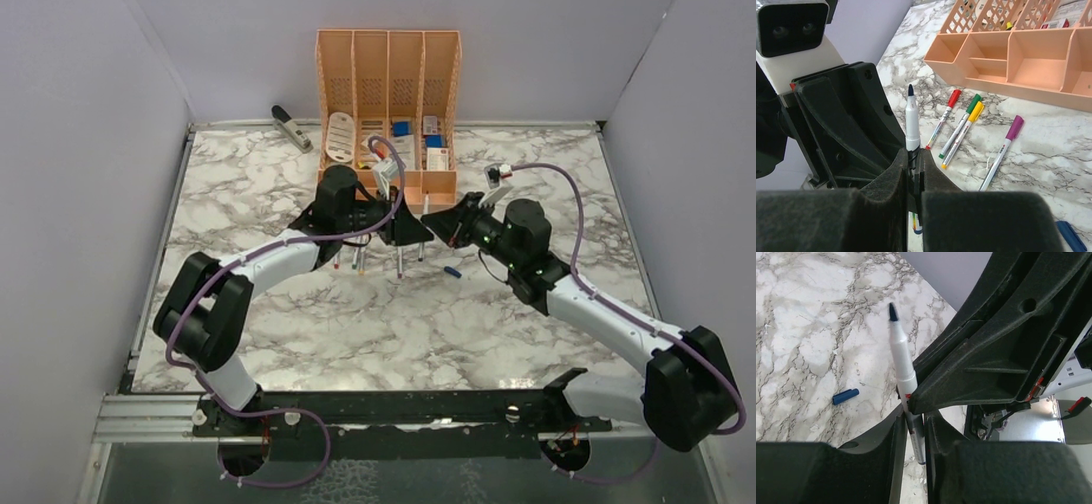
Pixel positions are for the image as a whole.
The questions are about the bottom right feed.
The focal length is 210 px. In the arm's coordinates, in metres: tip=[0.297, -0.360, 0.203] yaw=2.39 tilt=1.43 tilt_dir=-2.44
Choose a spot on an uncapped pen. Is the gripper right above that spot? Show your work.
Uncapped pen: pixel (900, 352)
Going straight down, the gripper lands at: (915, 406)
Error right in the picture ≈ -0.045 m
Error up in the picture ≈ -0.002 m
Picture right, in the arm's axes = (cos(yaw), sin(yaw)) = (cos(2.39), sin(2.39)) = (-0.731, 0.683)
Picture up, in the arm's axes = (-sin(yaw), cos(yaw)) = (-0.683, -0.731)
Move = error right × picture right + error up × picture up = -0.045 × (-0.731, 0.683) + (-0.002) × (-0.683, -0.731) = (0.034, -0.029) m
Target = tip + move = (0.297, -0.360) + (0.034, -0.029) = (0.331, -0.389) m
Length of the move = √(0.034² + (-0.029)²) = 0.045 m
Lined up (within 0.02 m)? 0.045 ≥ 0.02, so no
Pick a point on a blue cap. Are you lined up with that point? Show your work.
Blue cap: pixel (846, 396)
Going straight down, the gripper lands at: (915, 406)
Error right in the picture ≈ 0.000 m
Error up in the picture ≈ 0.072 m
Picture right, in the arm's axes = (cos(yaw), sin(yaw)) = (cos(2.39), sin(2.39)) = (-0.731, 0.683)
Picture up, in the arm's axes = (-sin(yaw), cos(yaw)) = (-0.683, -0.731)
Move = error right × picture right + error up × picture up = 0.000 × (-0.731, 0.683) + 0.072 × (-0.683, -0.731) = (-0.049, -0.053) m
Target = tip + move = (0.297, -0.360) + (-0.049, -0.053) = (0.248, -0.413) m
Length of the move = √((-0.049)² + (-0.053)²) = 0.072 m
Lined up (within 0.02 m)? 0.072 ≥ 0.02, so no
